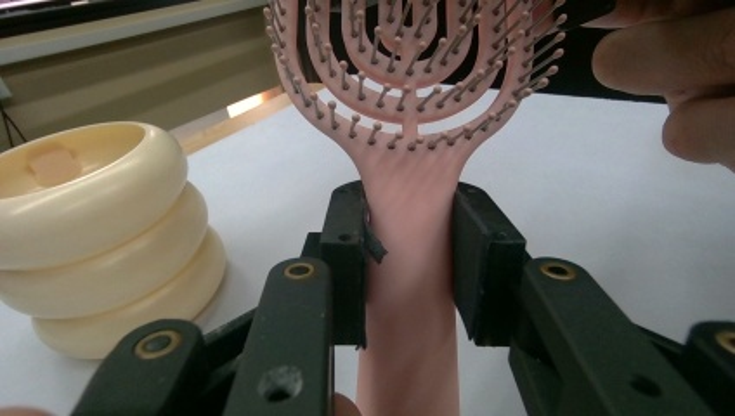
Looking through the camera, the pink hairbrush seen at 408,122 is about 88mm away.
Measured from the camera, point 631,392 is 47mm away.
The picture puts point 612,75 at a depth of 120mm.
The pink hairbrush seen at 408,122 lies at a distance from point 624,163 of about 292mm.
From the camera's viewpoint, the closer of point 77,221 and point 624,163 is point 77,221.
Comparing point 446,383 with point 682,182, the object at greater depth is point 682,182.
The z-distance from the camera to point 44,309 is 174mm.
